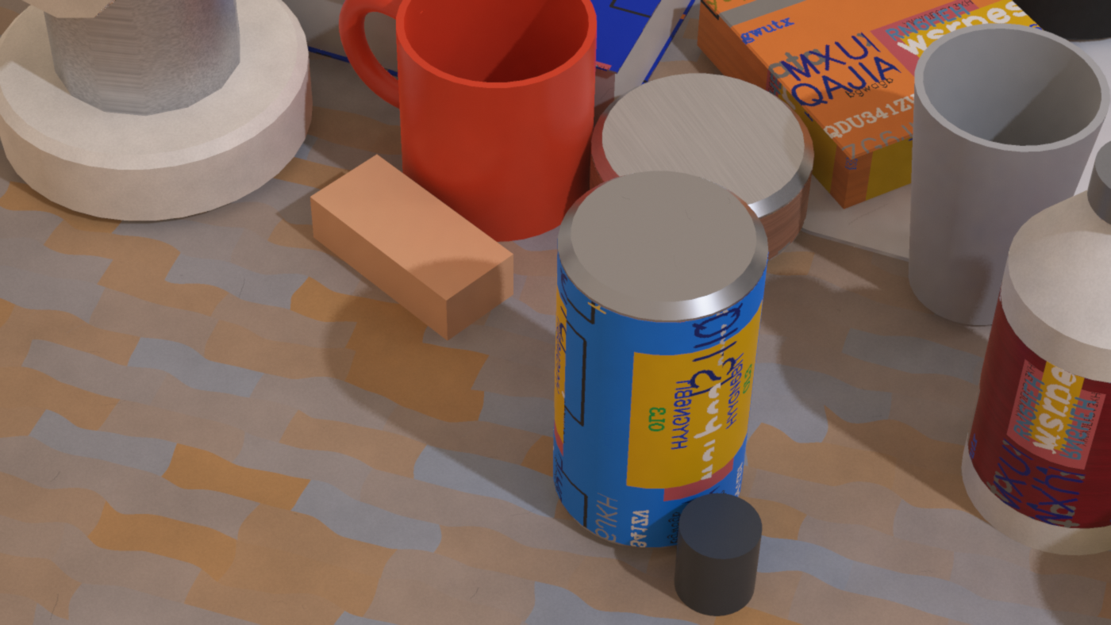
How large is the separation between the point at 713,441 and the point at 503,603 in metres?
0.091

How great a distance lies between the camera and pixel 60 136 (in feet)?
2.845

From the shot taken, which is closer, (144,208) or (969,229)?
(969,229)

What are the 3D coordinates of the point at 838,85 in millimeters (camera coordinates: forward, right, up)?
(901, 112, 90)

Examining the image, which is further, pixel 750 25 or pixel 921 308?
pixel 750 25

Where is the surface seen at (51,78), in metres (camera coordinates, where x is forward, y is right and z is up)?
(0.890, -0.196, 0.091)

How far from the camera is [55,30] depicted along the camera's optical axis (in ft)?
2.839

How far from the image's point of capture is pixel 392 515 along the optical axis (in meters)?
0.789

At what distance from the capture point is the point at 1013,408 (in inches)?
29.43

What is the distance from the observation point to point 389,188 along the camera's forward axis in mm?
869

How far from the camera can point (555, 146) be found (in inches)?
33.64

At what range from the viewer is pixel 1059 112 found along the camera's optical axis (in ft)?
2.712

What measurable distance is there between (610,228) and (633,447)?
7.5cm

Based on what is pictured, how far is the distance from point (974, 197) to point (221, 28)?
29.2 cm

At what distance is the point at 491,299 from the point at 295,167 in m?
0.111

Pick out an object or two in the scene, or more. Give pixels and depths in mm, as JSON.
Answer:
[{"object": "cup", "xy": [984, 176], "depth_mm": 787}, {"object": "block", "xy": [413, 247], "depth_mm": 848}]

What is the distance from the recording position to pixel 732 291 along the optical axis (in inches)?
27.47
